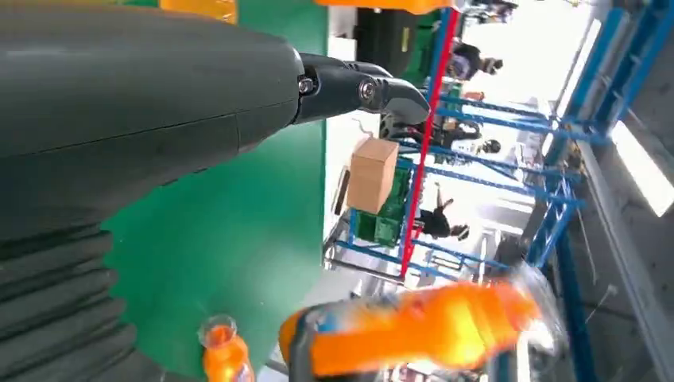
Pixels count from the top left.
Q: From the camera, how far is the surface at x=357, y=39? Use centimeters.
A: 87.9cm
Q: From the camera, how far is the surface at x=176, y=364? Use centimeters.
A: 52.3cm
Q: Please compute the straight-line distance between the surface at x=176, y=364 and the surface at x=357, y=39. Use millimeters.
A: 809mm
